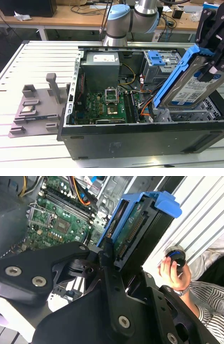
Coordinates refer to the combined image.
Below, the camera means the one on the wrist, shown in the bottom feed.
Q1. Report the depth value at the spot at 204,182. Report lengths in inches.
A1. About 14.9 inches from the camera.

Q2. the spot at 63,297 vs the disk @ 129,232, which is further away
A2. My answer is the spot at 63,297.

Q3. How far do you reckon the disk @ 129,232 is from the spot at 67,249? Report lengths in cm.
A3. I get 5.2 centimeters.

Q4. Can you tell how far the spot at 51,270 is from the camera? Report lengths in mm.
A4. 76 millimeters, roughly.

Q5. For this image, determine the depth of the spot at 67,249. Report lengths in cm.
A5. About 9.9 centimeters.

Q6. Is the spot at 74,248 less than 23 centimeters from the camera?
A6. yes

